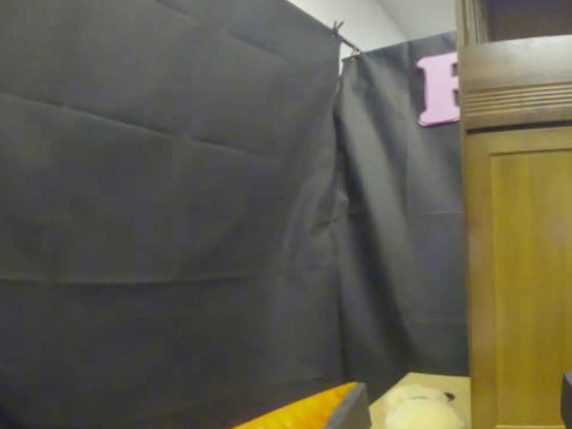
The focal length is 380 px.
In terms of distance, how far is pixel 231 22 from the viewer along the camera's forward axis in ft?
4.13

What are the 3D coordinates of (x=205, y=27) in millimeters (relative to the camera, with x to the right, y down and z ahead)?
(-354, -706, 1179)

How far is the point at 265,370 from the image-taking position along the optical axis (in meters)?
1.15

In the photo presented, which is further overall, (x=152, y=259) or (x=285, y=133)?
(x=285, y=133)

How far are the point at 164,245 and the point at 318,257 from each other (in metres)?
0.62

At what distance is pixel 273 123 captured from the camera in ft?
4.50

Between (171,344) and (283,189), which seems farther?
(283,189)

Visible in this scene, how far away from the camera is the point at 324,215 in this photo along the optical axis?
1487mm

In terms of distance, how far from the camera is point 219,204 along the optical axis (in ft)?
3.84

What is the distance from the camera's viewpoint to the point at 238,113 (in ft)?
4.13

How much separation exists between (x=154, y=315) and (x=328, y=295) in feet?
2.27

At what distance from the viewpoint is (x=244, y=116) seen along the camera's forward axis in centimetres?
127.9

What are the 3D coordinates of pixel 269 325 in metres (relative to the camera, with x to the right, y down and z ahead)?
(-0.080, 0.404, 1.205)

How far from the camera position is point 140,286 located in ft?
3.15

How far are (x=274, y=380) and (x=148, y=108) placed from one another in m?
1.00

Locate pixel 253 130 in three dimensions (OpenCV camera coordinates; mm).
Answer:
(-127, -322, 1302)

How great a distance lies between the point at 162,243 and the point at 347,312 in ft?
2.66

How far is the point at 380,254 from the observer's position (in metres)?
1.41

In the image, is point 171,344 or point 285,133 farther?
point 285,133

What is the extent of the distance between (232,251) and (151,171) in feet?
1.20

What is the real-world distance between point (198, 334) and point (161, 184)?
1.562 feet
